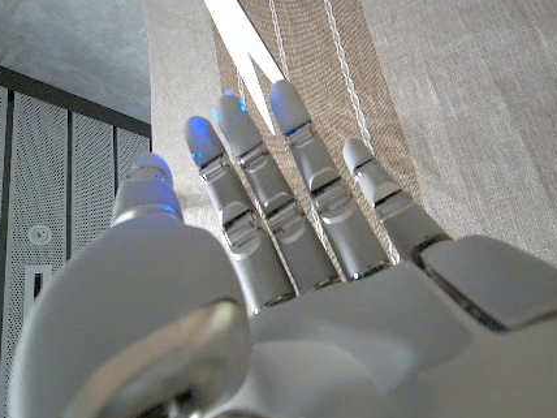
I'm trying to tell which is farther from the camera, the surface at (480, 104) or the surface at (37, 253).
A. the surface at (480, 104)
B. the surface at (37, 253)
B.
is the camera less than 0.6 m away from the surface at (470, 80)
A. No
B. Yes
B.
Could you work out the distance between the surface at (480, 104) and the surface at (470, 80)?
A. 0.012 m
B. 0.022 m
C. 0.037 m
C.
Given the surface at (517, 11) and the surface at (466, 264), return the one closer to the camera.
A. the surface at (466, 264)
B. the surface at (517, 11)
A.
